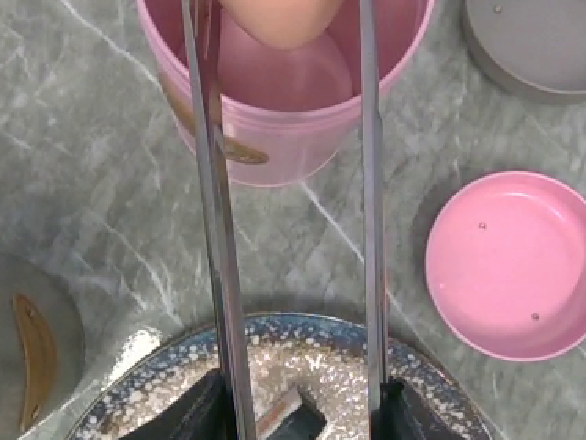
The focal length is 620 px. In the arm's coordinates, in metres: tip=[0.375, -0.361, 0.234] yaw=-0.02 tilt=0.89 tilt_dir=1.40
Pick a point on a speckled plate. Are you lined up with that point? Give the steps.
Speckled plate: pixel (313, 352)
Going straight down, the gripper lands at: (265, 343)
Offset right in the picture ≈ 0.028 m
Offset up in the picture ≈ -0.005 m
Picture right, in the arm's axes = (cos(yaw), sin(yaw)) = (cos(-0.02), sin(-0.02)) = (1.000, -0.020)
Picture up, in the arm's axes = (-sin(yaw), cos(yaw)) = (0.020, 1.000)
Move = offset right * picture right + offset up * picture up = 0.028 * (1.000, -0.020) + (-0.005) * (0.020, 1.000) = (0.028, -0.006) m
Goal = tip + move = (0.375, -0.361) + (0.028, -0.006) = (0.403, -0.367) m
Distance to move = sqrt(0.028^2 + (-0.006)^2) = 0.029 m
Lined up (within 0.02 m)? 0.029 >= 0.02, so no
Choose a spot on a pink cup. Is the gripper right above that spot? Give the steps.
Pink cup: pixel (305, 82)
Going straight down, the gripper lands at: (265, 343)
Offset right in the picture ≈ 0.022 m
Offset up in the picture ≈ 0.152 m
Picture right, in the arm's axes = (cos(yaw), sin(yaw)) = (cos(-0.02), sin(-0.02)) = (1.000, -0.020)
Picture up, in the arm's axes = (-sin(yaw), cos(yaw)) = (0.020, 1.000)
Move = offset right * picture right + offset up * picture up = 0.022 * (1.000, -0.020) + 0.152 * (0.020, 1.000) = (0.025, 0.152) m
Goal = tip + move = (0.375, -0.361) + (0.025, 0.152) = (0.400, -0.209) m
Distance to move = sqrt(0.025^2 + 0.152^2) = 0.154 m
Lined up (within 0.02 m)? 0.154 >= 0.02, so no
